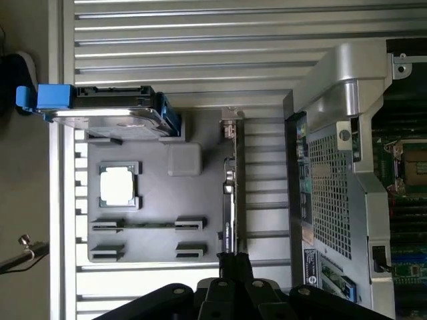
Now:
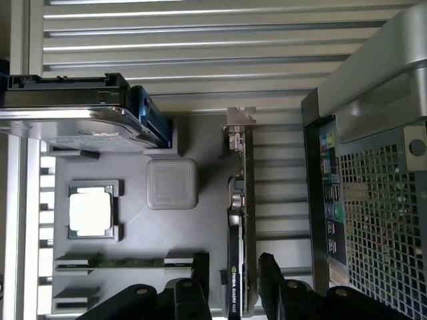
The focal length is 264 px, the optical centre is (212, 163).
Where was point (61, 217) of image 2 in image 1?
[94, 190]
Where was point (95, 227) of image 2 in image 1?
[120, 198]
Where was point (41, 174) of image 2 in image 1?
[75, 157]
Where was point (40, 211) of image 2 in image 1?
[75, 186]
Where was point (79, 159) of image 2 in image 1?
[106, 145]
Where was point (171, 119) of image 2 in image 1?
[179, 113]
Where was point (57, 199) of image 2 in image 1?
[89, 176]
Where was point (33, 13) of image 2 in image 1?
[66, 27]
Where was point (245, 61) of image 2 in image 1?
[239, 65]
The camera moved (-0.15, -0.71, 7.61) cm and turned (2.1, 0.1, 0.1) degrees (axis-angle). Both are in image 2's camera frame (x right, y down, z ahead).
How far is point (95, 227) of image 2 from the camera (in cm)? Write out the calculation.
Same point in image 1: (120, 198)
Lens distortion: small
With the camera's turn undone = (120, 198) rotated by (-2.1, -0.1, -0.1) degrees = (119, 208)
Shift in x = 119 - 95 = 24 px
Pixels from centre = 119 - 212 = -93 px
Depth = (focal length · move right - pixels from centre · move ahead) / shift = (264 · (-0.15) - (-93) · 7.61) / 24 = (-39.6 - (-707.73)) / 24 = 668.13 / 24 = 27.8 cm
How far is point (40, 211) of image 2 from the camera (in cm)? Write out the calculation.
Same point in image 1: (75, 186)
Lens distortion: small
With the camera's turn undone = (75, 186) rotated by (-2.1, -0.1, -0.1) degrees = (74, 196)
Shift in x = 74 - 40 = 34 px
Pixels from centre = 74 - 212 = -138 px
Depth = (focal length · move right - pixels from centre · move ahead) / shift = (264 · (-0.15) - (-138) · 7.61) / 34 = (-39.6 - (-1050.18)) / 34 = 1010.58 / 34 = 29.7 cm
